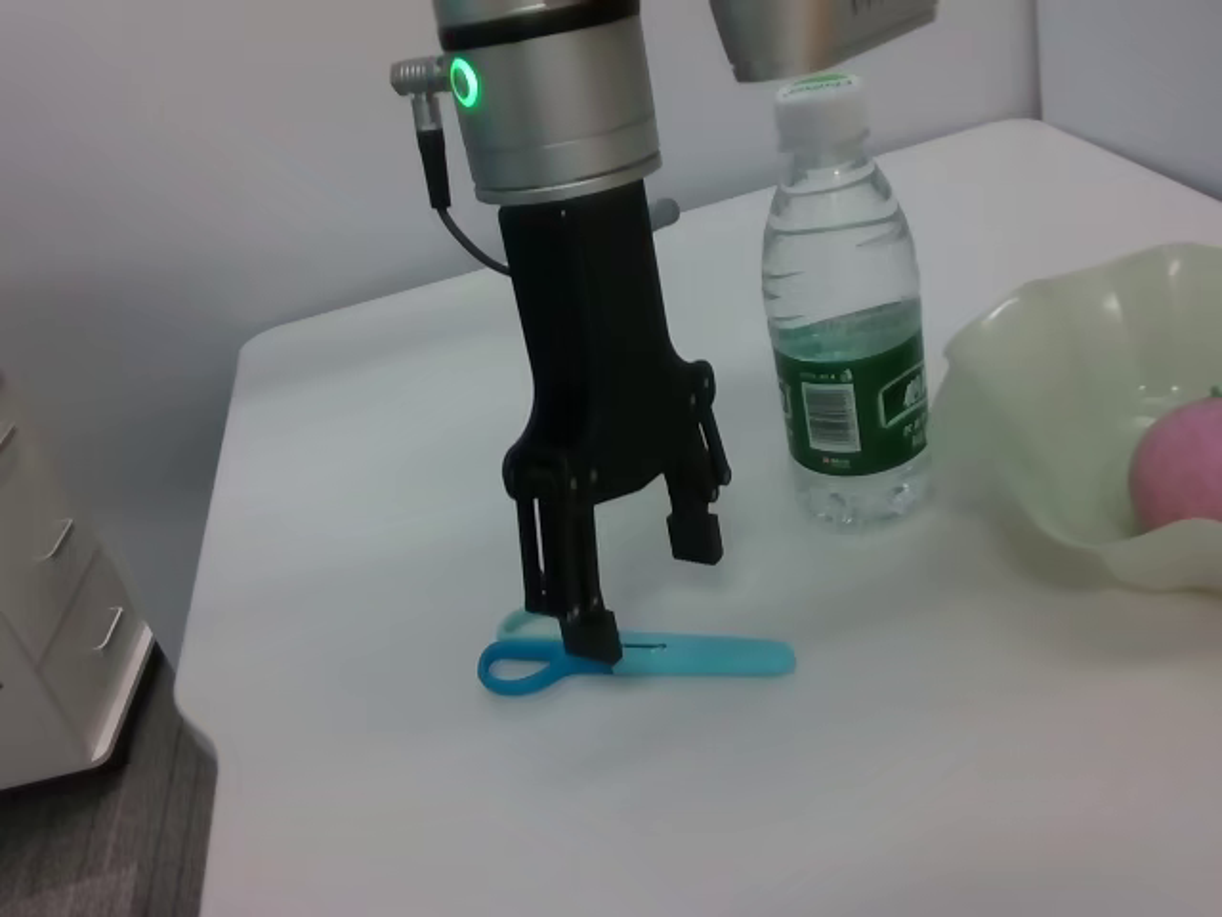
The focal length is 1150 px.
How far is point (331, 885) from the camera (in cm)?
38.5
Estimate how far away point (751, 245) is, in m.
0.766
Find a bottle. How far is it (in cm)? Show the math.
Position in the image: (844, 325)
Opposite edges: (767, 312), (919, 286)
Size in the image = √((919 - 767)² + (312 - 286)²) = 154 px
Physical size ≈ 5.8 cm
Depth = focal length × physical size / size in the image = 1150 × 5.8 / 154 = 43.3 cm
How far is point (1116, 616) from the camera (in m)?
0.414
